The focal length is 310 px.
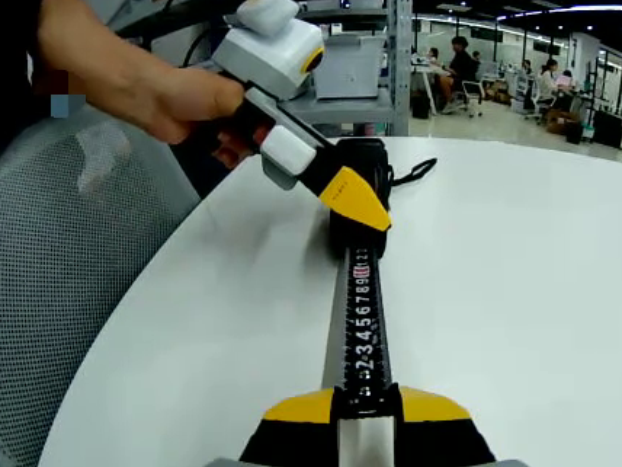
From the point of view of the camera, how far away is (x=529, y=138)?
3.023m

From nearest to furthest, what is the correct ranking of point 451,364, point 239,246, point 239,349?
point 451,364 → point 239,349 → point 239,246

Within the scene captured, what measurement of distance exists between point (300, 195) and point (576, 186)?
40.6 cm

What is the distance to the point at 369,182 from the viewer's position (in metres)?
0.239

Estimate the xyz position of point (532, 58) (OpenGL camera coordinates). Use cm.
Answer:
(410.4, 356.8, -414.4)

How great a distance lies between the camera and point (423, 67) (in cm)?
356.8

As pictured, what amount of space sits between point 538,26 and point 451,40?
6.507ft

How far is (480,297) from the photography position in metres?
0.195

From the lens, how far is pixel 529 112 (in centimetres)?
397.4

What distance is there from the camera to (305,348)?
0.601 feet

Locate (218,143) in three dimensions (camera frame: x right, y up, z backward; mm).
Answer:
(-82, 77, -252)

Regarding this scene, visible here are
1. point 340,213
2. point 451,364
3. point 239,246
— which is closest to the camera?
point 451,364

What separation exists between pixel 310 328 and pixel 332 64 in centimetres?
111.6

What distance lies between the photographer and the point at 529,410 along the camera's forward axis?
116 millimetres

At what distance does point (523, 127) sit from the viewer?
3.510m

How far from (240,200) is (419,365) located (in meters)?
0.287

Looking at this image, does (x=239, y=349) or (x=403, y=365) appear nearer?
(x=403, y=365)

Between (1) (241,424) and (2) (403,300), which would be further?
(2) (403,300)

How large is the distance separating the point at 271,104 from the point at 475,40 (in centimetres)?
653.4

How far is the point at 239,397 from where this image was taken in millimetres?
157

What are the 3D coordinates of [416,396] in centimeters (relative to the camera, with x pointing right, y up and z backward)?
(3.3, -5.4, -8.7)

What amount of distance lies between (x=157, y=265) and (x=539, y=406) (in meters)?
0.329

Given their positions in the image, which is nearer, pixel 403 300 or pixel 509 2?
pixel 403 300
